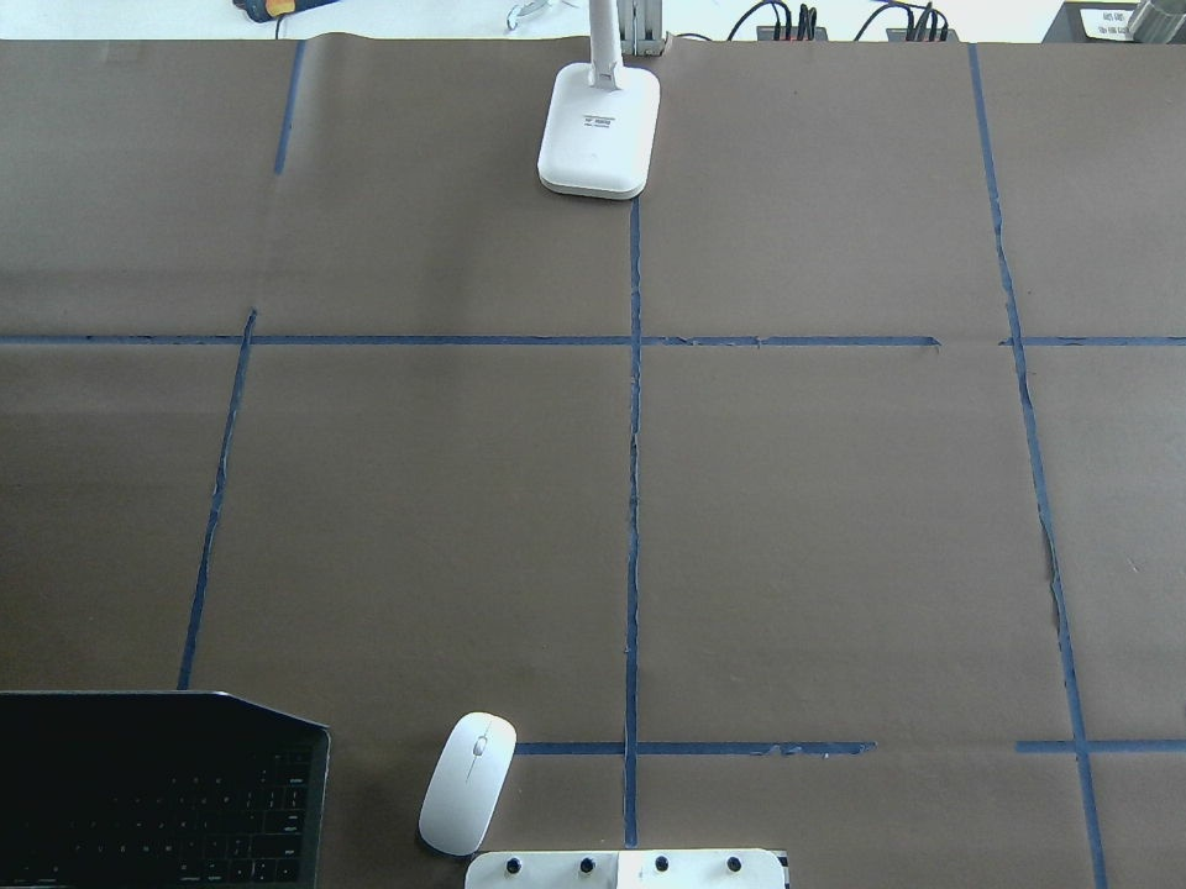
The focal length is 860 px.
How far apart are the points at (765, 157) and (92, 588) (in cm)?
81.3
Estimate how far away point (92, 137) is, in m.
0.98
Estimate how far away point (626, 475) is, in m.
0.85
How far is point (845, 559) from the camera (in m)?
0.82
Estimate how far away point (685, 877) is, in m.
0.70
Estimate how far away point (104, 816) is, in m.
0.72
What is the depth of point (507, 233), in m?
0.94
